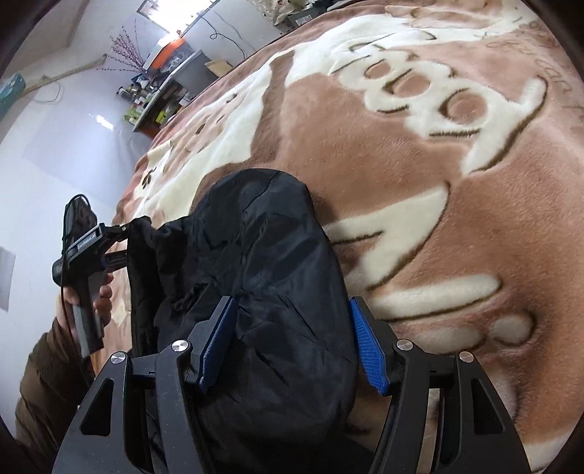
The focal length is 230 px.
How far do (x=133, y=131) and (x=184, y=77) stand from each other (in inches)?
27.31

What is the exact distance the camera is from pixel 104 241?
23.1cm

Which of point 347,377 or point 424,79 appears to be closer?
point 347,377

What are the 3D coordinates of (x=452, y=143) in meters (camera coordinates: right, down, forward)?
(0.118, -0.074, 0.120)

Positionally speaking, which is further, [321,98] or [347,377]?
[321,98]

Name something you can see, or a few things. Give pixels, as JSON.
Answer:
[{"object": "white label", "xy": [85, 242]}]

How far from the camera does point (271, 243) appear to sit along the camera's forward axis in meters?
0.158

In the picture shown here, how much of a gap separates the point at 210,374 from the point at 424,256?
0.131m

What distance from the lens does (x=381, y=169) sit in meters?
0.161

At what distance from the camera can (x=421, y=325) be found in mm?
108

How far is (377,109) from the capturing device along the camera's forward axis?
0.181 meters

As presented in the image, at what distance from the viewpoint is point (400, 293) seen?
0.124 metres

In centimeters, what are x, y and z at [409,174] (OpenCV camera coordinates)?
(8.8, -5.1, 14.3)

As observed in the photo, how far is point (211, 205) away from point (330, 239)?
0.412 feet

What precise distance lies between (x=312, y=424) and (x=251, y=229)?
14.2cm

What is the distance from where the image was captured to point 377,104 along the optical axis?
0.182 m

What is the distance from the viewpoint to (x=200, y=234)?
228mm

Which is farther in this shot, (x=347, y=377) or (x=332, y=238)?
(x=332, y=238)
